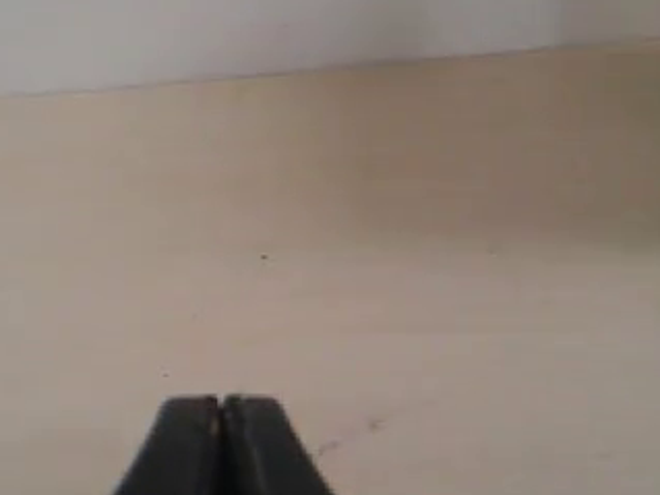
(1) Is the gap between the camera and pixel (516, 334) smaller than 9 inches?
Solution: No.
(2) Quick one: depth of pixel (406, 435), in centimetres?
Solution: Maybe 39.3 centimetres.
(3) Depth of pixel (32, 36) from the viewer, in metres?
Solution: 0.657 metres or so.
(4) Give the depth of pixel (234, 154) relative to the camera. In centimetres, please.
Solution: Approximately 58.9 centimetres.
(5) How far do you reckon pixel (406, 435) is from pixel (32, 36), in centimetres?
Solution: Roughly 40.7 centimetres in a straight line.
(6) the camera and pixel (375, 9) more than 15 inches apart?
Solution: Yes.
